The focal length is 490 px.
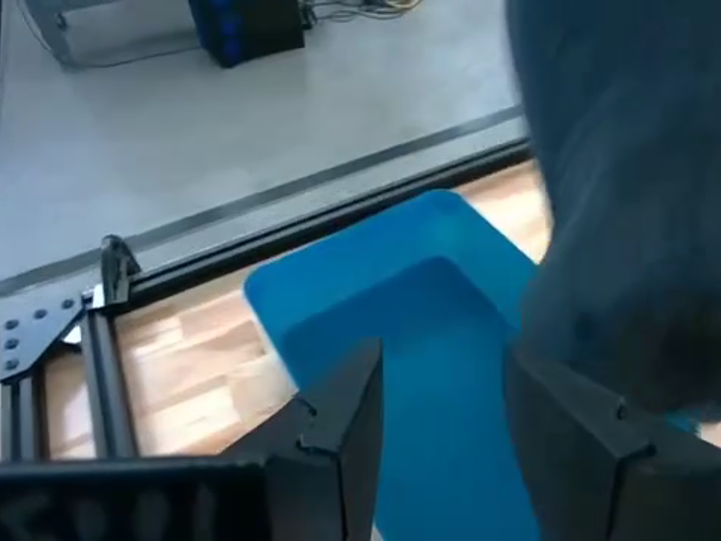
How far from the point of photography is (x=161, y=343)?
1.295 feet

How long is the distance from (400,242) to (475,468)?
0.658ft

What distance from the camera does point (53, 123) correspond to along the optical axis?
2182mm

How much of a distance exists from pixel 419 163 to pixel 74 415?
1.61 m

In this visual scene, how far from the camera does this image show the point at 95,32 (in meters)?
2.71

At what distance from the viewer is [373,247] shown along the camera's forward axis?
422 millimetres

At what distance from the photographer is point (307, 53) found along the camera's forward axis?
2.43 meters

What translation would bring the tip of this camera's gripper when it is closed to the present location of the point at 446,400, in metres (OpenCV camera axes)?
(0.041, 0.072, 0.232)

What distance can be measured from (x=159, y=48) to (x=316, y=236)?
2548 mm

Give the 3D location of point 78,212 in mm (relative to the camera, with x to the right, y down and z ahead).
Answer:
(-981, -202, 1794)

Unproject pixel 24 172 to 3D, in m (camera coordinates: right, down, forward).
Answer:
(-1.277, -0.376, 1.973)

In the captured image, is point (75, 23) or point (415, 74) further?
point (75, 23)

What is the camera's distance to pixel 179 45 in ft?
8.38

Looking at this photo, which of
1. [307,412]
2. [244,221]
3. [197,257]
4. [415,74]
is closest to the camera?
[307,412]

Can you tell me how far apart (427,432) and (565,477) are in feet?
0.87

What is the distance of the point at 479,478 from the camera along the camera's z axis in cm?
30.2

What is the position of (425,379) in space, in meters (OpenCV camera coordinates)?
(0.048, 0.080, 0.352)

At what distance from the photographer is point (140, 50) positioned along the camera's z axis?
8.354ft

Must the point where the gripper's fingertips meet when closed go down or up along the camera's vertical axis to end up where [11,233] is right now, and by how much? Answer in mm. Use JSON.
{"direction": "up", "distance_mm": 144}

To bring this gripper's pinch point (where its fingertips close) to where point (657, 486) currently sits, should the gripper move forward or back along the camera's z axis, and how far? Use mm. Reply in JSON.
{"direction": "back", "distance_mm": 57}

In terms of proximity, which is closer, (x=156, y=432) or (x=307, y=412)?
(x=307, y=412)

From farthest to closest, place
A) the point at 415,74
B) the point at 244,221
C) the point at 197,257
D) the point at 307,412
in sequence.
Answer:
the point at 415,74 → the point at 244,221 → the point at 197,257 → the point at 307,412

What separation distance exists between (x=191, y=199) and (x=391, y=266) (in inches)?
60.11

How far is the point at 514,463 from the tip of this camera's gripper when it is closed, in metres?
0.24

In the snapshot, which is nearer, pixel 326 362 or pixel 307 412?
pixel 307 412

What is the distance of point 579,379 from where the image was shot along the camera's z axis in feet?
0.26

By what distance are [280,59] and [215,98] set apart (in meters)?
0.41
